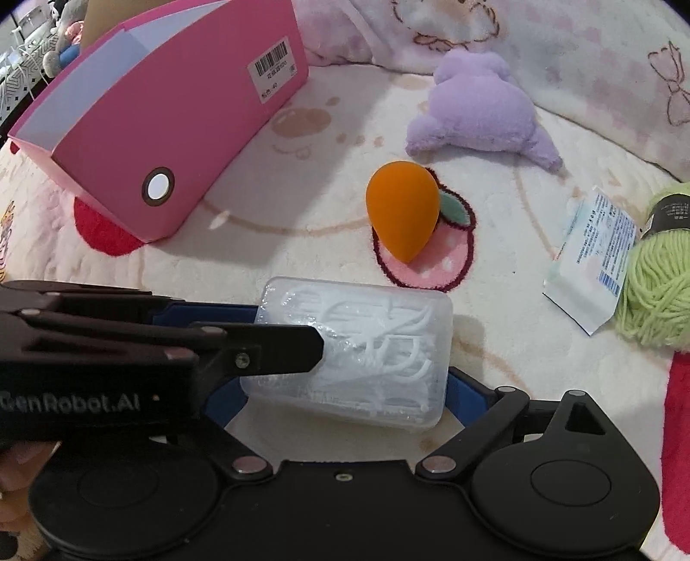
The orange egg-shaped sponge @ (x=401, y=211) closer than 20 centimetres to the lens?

yes

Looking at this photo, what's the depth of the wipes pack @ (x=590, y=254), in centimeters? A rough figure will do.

13 centimetres

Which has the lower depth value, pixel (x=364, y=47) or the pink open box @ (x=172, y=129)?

the pink open box @ (x=172, y=129)

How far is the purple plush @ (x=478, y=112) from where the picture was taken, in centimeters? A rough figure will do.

15 centimetres

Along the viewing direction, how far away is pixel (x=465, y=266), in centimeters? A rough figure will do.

16 centimetres

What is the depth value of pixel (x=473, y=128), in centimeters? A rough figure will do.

16 centimetres

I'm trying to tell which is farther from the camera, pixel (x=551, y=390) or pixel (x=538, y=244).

pixel (x=538, y=244)

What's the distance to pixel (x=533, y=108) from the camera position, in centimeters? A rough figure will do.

14 centimetres

